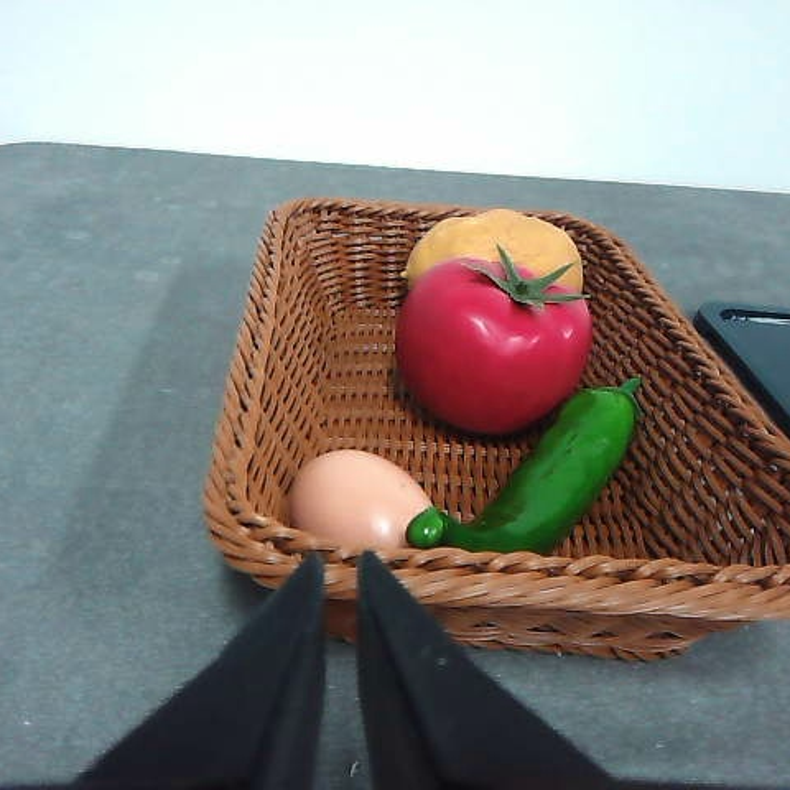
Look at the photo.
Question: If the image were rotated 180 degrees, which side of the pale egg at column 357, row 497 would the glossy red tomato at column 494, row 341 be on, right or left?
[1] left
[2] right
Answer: 1

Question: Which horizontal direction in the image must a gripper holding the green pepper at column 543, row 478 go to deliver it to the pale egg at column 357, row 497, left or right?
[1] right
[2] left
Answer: 2

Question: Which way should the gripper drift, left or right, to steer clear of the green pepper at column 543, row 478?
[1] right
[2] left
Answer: 2

